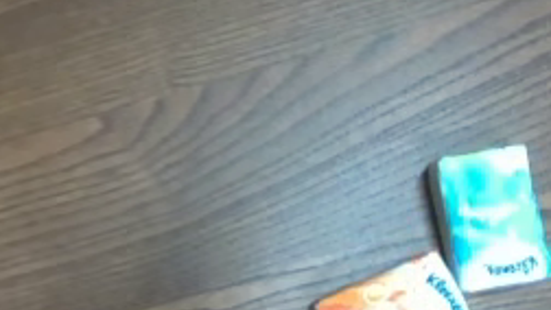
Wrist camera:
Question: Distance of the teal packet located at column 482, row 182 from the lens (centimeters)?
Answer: 38.4 cm

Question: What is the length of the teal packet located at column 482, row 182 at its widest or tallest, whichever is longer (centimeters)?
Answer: 7.2 cm

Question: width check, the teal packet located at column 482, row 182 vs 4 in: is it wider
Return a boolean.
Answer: False

